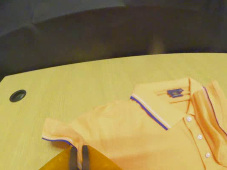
What's the distance from my viewpoint to the wooden table located at 6,138? Answer in a sentence.
=> Seen from the camera, the wooden table located at 6,138 lies at a depth of 19.6 cm.
The orange polo shirt located at 146,138: more than 40 cm from the lens or not? (Y/N)
=> N
Say the depth of the spot at 188,119. Answer in a sentence.
=> The distance from the camera to the spot at 188,119 is 22.7 cm.
The spot at 73,65 or the spot at 151,123, farther from camera? Answer in a sentence.
=> Of the spot at 73,65 and the spot at 151,123, the one with the larger depth is the spot at 73,65.
